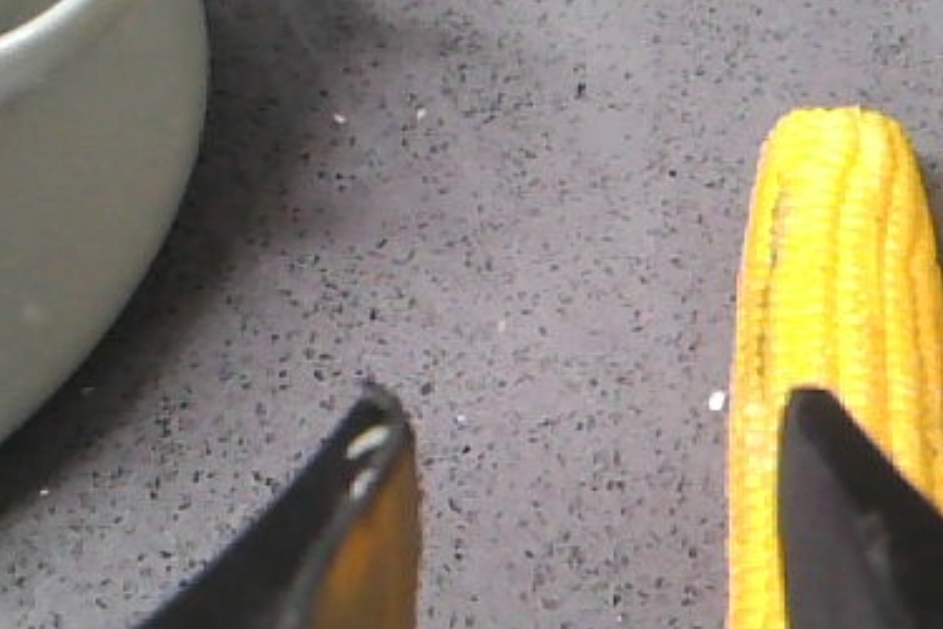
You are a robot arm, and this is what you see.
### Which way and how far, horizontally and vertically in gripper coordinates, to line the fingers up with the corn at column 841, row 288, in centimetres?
right 5.6 cm; down 5.2 cm

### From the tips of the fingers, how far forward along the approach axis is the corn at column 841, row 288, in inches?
5.5 in

